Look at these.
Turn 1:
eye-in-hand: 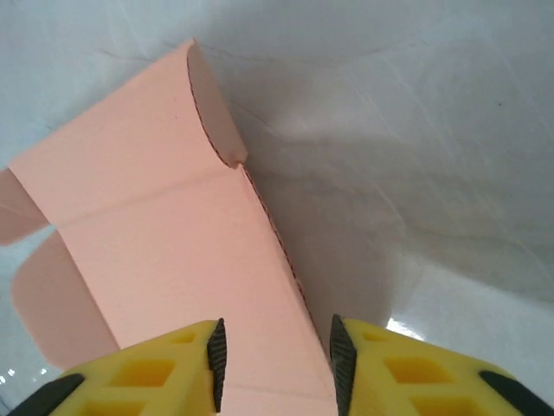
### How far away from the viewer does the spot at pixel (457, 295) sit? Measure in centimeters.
Around 10.6 centimetres.

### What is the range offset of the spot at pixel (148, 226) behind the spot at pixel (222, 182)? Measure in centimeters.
Around 3.1 centimetres.

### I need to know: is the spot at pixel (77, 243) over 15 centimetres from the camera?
Yes.

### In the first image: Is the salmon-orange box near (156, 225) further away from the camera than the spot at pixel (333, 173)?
Yes.

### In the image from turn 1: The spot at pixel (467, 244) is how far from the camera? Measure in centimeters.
Around 10.1 centimetres.

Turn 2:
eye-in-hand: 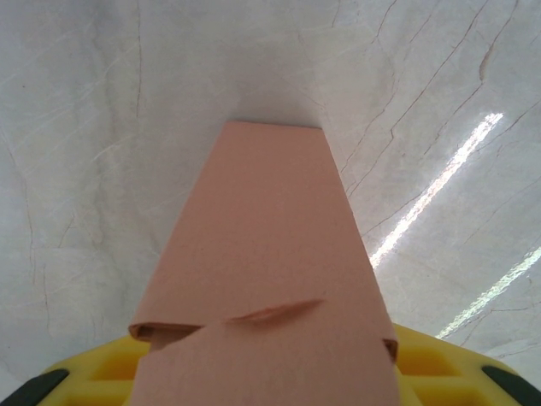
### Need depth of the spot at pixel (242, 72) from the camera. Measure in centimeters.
Around 12.9 centimetres.

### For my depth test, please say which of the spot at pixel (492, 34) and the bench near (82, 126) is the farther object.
The bench near (82, 126).

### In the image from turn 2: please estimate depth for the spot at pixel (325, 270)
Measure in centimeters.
Around 6.8 centimetres.

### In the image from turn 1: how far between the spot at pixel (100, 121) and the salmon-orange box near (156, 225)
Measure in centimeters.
Around 4.9 centimetres.

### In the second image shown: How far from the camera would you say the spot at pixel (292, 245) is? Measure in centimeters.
Around 7.3 centimetres.

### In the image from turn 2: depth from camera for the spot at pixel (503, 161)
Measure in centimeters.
Around 13.5 centimetres.

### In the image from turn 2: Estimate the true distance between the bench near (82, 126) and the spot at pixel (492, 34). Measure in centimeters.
Around 16.4 centimetres.

